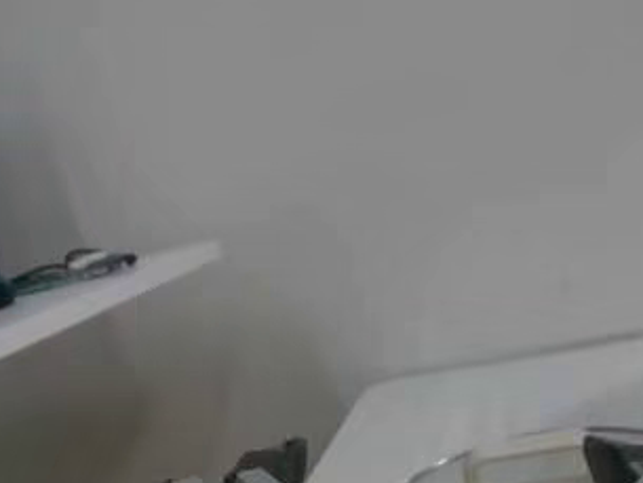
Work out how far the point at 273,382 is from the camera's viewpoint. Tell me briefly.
34.8 in from the camera.
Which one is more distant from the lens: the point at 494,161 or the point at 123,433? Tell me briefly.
It's the point at 123,433.
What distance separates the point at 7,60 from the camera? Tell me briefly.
It's about 36.1 in away.
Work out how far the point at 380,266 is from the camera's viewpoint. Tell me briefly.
It's roughly 31.8 in from the lens.
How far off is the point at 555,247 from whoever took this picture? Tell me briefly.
That's 29.0 in.
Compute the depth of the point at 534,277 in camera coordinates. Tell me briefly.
Looks like 29.6 in.
